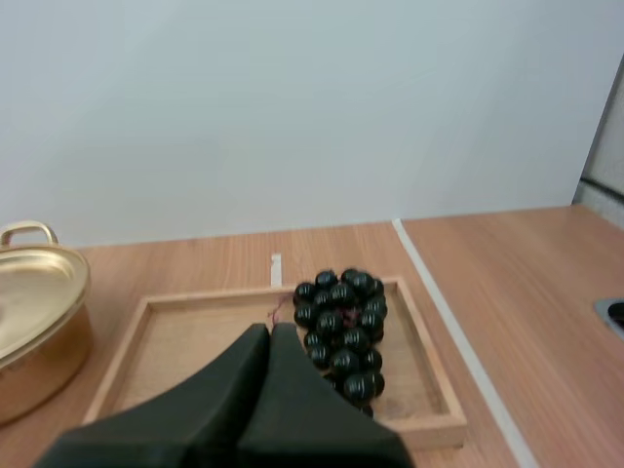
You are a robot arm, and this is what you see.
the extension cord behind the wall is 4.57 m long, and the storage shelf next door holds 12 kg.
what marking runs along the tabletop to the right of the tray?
a long white stripe
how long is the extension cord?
4.57 m long
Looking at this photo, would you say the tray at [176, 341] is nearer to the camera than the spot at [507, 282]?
yes
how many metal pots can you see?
there's one metal pot.
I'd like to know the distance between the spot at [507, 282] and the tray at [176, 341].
Around 0.338 m.
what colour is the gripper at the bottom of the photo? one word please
black
